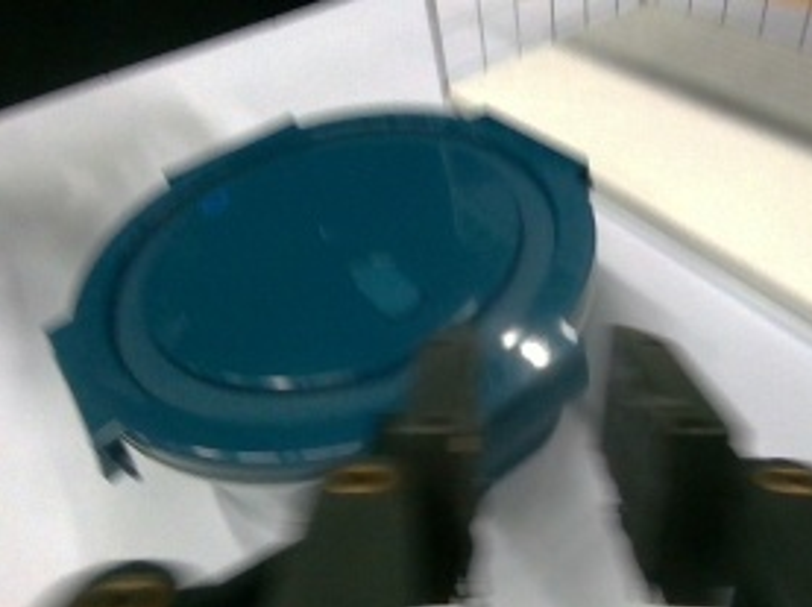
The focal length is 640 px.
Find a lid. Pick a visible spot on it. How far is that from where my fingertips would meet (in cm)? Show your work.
Where the fingertips would meet: pixel (527, 388), depth ≈ 11.2 cm
Lid: pixel (370, 230), depth ≈ 18.0 cm
Ahead = object depth − fingertip depth = 18.0 − 11.2 = 6.8 cm
Right of the fingertips ≈ -3.9 cm
Down from the fingertips ≈ -4.1 cm
Distance = √(ahead² + right² + down²) = √(6.8² + (-3.9)² + (-4.1)²) = 8.8 cm
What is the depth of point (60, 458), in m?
0.223
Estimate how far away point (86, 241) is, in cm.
31.2
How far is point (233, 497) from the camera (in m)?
0.205
